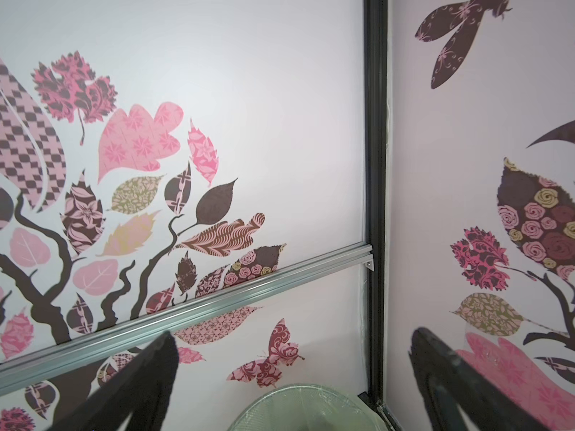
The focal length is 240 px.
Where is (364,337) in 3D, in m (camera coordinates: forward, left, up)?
(0.674, -0.212, -0.312)

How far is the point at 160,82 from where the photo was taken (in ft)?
1.133

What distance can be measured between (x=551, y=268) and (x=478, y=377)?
319 mm

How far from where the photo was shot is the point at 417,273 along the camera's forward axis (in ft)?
1.546

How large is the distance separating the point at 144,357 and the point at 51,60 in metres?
0.401

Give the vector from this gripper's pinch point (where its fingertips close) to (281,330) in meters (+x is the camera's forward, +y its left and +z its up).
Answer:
(0.479, 0.016, -0.204)

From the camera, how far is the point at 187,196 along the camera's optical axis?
15.98 inches

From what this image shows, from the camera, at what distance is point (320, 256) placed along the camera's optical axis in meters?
0.531

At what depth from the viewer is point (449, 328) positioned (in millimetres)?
427

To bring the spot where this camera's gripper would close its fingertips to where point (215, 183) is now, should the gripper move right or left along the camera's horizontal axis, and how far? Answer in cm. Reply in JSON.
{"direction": "left", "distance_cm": 12.4}

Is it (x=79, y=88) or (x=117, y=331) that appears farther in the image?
(x=117, y=331)

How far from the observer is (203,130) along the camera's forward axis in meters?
0.384

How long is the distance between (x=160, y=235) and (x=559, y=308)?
54.2cm

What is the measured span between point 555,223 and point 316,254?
36.7cm

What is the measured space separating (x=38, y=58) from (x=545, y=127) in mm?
589

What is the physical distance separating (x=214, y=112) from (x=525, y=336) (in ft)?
1.717

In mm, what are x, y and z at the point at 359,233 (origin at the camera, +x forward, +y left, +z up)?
(556, -166, -37)

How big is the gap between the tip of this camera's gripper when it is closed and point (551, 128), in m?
0.335

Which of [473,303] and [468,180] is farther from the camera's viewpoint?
[473,303]

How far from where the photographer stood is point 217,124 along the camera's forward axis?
388 millimetres

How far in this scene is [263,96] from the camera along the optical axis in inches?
15.69

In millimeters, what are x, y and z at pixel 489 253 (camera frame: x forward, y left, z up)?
(331, -281, -48)

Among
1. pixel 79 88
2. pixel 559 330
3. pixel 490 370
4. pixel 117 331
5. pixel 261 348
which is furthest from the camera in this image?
pixel 261 348

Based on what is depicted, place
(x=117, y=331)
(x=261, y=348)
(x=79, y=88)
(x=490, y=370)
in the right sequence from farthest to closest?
1. (x=261, y=348)
2. (x=117, y=331)
3. (x=490, y=370)
4. (x=79, y=88)

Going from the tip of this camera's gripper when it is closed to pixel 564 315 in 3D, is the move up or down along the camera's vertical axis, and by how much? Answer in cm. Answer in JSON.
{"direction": "down", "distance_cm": 5.9}

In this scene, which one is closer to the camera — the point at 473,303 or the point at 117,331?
the point at 473,303

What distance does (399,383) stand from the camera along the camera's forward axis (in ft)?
2.039
